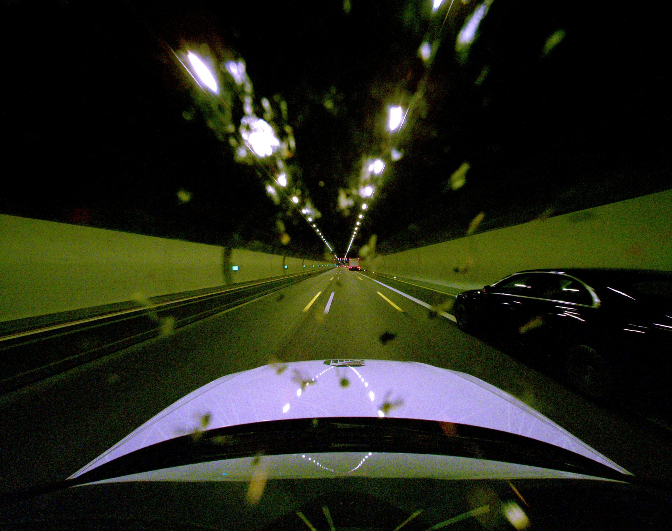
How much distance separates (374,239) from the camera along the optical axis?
4081 cm

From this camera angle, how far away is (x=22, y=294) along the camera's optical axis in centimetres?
747

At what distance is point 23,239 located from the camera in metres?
7.54

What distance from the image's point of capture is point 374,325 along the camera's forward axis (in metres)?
6.34

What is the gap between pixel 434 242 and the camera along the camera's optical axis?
62.1 ft

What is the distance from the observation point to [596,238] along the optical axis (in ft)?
23.1

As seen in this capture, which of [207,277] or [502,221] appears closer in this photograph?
[502,221]

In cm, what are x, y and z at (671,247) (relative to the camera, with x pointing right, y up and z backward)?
(722, 35, -548)

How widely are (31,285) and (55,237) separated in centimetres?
163

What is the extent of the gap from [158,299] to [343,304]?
28.2ft

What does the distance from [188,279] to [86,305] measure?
6286 millimetres

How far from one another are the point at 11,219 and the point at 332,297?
10574 mm

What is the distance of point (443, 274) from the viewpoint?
58.5 feet

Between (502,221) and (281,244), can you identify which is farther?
(281,244)

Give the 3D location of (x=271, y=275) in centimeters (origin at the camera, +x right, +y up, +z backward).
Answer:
(-904, -151, -3304)

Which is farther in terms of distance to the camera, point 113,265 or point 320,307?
point 113,265

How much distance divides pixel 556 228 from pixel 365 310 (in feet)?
22.3

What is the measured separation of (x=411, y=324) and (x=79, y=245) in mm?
11857

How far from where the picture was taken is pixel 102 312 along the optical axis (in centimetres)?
843

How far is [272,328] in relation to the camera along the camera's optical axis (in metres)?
6.17

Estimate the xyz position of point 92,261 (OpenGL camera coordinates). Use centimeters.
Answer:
(-956, 10, -968)

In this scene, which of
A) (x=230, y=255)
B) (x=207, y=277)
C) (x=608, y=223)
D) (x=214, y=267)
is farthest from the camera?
(x=230, y=255)

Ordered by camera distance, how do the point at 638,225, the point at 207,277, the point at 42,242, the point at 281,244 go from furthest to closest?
the point at 281,244 > the point at 207,277 > the point at 42,242 > the point at 638,225
